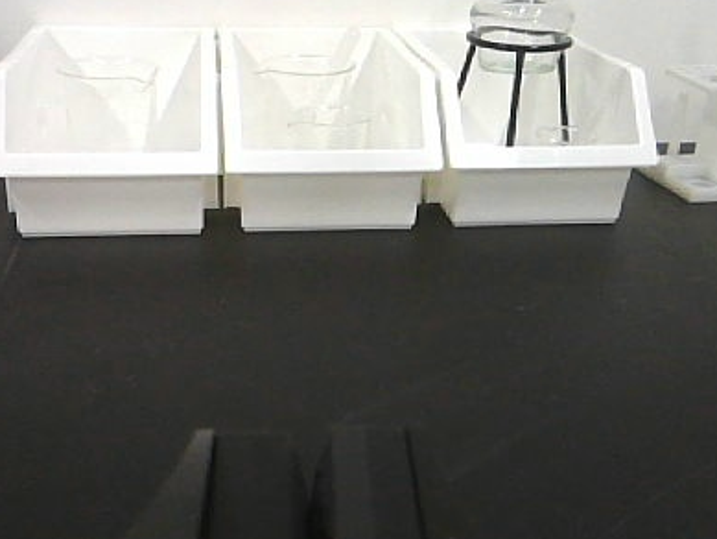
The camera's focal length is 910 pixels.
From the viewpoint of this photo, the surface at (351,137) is 757 mm away.
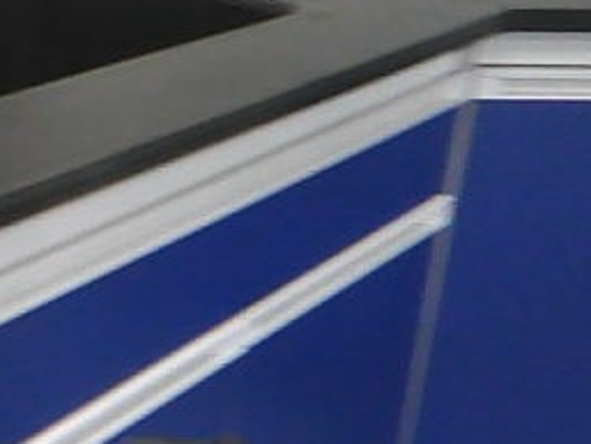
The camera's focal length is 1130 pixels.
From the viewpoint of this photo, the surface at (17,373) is 740 mm away.
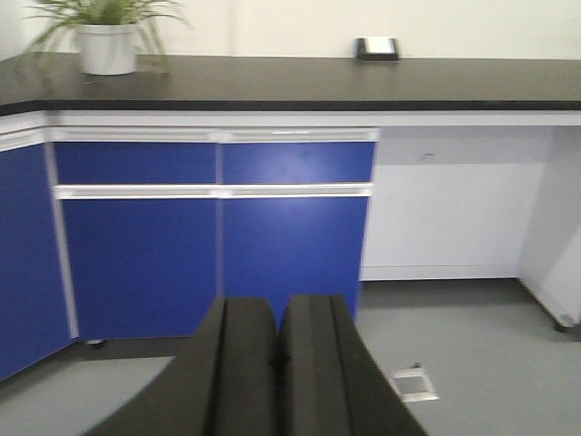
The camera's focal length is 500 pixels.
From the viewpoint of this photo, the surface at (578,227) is 1545 mm away.
